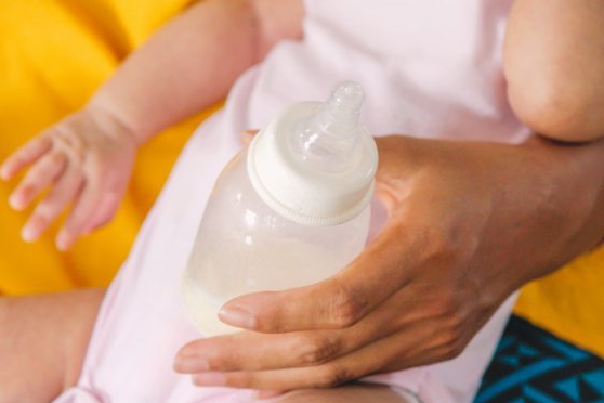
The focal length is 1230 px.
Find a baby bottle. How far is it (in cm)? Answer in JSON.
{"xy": [285, 208], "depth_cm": 46.0}
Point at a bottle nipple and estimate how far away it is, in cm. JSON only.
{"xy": [331, 130], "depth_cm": 45.5}
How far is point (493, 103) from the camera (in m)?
0.598
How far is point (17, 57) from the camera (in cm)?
67.4
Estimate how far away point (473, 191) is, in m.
0.532
